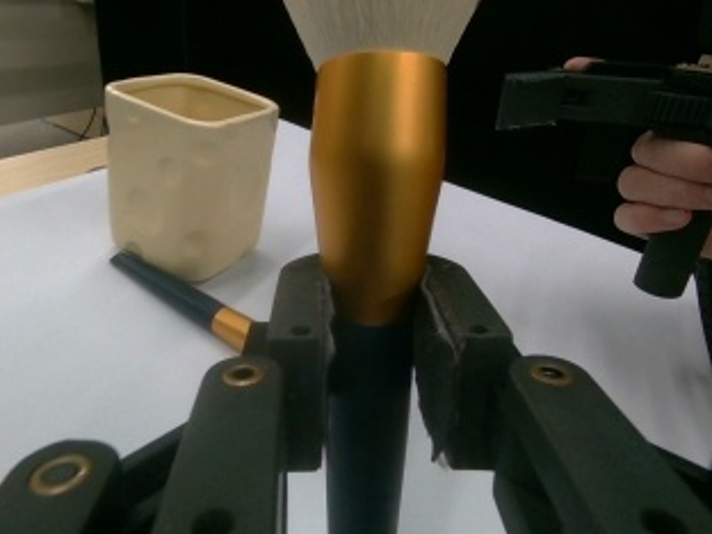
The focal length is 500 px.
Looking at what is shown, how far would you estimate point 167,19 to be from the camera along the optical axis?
1037 millimetres

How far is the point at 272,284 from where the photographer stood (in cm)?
33.3

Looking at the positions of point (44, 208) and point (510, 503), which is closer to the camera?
point (510, 503)

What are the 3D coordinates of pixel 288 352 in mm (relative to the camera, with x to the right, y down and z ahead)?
(-9, 11, 64)

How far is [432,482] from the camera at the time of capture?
235 mm

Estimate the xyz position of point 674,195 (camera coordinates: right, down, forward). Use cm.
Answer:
(15.5, -3.5, 25.2)

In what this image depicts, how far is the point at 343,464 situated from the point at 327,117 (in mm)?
58

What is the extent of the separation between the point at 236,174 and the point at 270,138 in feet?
0.12

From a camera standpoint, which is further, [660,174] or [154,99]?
[154,99]

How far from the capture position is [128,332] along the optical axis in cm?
26.3

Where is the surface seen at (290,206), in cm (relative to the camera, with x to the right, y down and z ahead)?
(-5.8, -5.3, 43.4)

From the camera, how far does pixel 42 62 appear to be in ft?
4.38

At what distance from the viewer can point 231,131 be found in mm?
263

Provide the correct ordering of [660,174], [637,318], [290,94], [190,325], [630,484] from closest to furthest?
[630,484], [660,174], [190,325], [637,318], [290,94]

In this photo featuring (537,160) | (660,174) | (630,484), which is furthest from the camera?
(537,160)

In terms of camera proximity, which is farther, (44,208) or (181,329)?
(44,208)

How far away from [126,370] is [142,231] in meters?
0.09

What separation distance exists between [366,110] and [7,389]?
230 millimetres

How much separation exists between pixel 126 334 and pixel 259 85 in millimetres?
924

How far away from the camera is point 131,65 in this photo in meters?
1.12

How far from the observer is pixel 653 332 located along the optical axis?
39.6cm

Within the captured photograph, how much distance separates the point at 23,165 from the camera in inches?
16.69
